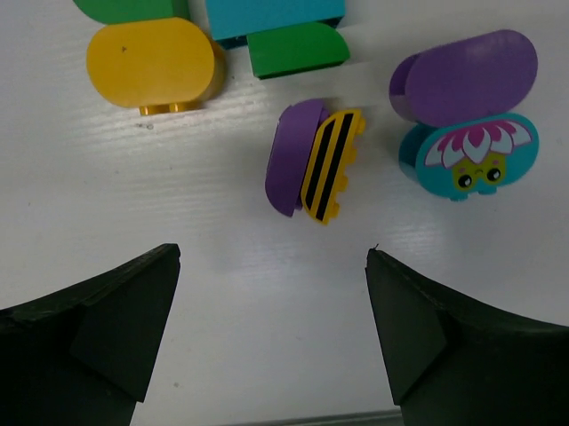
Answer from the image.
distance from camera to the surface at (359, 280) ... 9 inches.
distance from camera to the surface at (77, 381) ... 3 inches.
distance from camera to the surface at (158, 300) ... 5 inches.
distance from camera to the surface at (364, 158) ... 8 inches.
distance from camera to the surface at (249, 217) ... 9 inches.
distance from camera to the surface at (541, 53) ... 8 inches.
